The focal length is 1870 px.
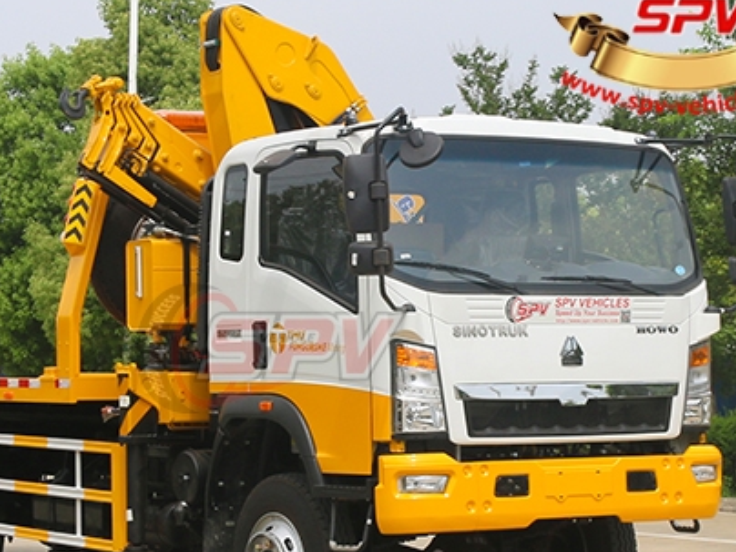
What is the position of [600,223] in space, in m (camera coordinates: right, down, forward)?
(1.25, -0.28, 10.19)

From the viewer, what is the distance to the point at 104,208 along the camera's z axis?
1189 cm

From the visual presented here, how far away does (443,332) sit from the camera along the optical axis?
934 cm

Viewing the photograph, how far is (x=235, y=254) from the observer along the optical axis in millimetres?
10416

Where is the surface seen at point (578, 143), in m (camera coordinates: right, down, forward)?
(1.14, -0.72, 10.29)

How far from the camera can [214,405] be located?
10.7 metres

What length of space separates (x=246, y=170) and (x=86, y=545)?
2573 mm

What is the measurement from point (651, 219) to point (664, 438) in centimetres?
122

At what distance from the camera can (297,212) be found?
1003 cm

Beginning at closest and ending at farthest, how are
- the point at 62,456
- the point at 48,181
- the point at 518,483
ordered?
1. the point at 518,483
2. the point at 62,456
3. the point at 48,181

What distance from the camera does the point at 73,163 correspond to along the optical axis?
43.9 m

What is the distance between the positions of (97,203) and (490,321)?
3434mm

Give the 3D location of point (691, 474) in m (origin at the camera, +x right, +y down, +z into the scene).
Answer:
(1.71, 1.05, 9.99)

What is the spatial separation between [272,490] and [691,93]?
1498cm

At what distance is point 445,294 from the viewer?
9416 mm

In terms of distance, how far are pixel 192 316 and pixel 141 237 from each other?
83 centimetres

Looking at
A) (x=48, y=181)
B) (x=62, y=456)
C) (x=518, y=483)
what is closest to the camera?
(x=518, y=483)

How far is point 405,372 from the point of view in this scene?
9.28 m

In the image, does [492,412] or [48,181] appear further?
[48,181]

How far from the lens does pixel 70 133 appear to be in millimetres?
49332

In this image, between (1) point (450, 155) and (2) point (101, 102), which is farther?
(2) point (101, 102)

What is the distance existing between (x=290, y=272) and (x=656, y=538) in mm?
8931
